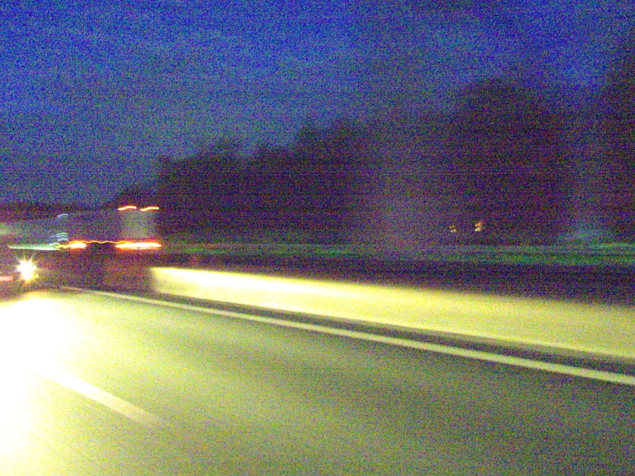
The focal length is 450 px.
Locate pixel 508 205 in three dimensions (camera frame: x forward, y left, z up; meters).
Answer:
(31.39, -13.01, 2.16)

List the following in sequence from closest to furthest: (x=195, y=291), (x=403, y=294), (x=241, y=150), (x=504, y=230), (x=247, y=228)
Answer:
1. (x=403, y=294)
2. (x=195, y=291)
3. (x=504, y=230)
4. (x=247, y=228)
5. (x=241, y=150)

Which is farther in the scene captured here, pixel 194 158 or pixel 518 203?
pixel 194 158

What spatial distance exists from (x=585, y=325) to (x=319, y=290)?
14.5ft

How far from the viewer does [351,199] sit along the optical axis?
3695cm

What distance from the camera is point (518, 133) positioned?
3581 cm

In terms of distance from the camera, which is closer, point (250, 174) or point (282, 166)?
point (282, 166)

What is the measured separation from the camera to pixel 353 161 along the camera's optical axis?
4114 centimetres

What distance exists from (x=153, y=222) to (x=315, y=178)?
46.8 feet

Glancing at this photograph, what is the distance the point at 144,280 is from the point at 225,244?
3190 cm

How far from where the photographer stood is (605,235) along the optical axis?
83.3 ft

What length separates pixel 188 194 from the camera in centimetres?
4915

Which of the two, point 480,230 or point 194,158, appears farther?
point 194,158

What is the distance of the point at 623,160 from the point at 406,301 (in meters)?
24.4

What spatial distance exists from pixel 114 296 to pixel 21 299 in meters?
2.33

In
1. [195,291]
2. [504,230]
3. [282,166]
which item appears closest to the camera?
[195,291]

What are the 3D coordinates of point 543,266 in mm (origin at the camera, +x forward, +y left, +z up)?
(7968, -3872, -475)

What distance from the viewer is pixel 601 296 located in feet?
19.4

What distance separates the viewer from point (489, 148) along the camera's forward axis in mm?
29087

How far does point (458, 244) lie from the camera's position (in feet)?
98.0

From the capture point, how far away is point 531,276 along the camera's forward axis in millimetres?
6616

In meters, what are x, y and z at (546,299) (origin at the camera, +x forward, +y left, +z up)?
(6.29, -3.10, -0.81)

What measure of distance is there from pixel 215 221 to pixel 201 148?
35.5ft
